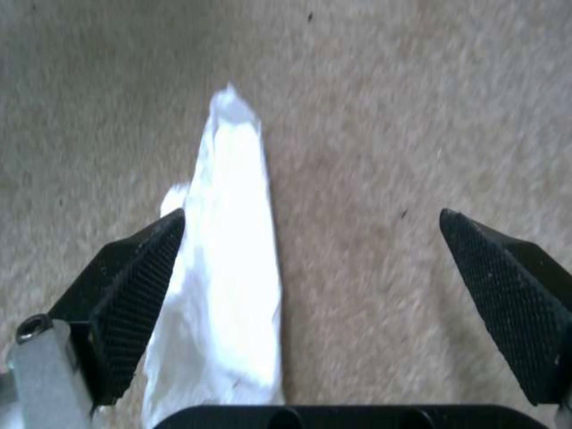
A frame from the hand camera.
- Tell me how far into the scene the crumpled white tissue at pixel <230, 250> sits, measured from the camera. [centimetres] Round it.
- roughly 14 cm
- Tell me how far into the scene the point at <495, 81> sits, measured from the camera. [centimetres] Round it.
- roughly 18 cm
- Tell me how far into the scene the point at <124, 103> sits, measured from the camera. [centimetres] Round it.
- roughly 18 cm
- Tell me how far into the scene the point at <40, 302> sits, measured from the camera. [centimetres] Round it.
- roughly 15 cm
